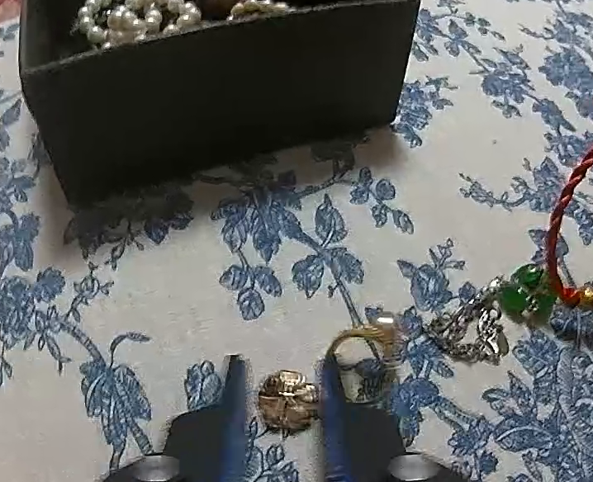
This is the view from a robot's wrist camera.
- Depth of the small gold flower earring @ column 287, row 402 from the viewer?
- Somewhere near 0.125 m.
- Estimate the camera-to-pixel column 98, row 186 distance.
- About 0.160 m from the camera.
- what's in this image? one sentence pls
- A gripper's fingers are around a small gold-coloured piece on a floral cloth, with a ring, a silver chain, a green piece, a red cord and a dark open box of pearl-like beads nearby.
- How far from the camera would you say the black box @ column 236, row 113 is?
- 0.161 m, roughly.
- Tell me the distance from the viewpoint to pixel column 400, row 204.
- Roughly 0.172 m.
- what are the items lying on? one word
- Cloth
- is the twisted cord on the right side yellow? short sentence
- No, the twisted cord is red.
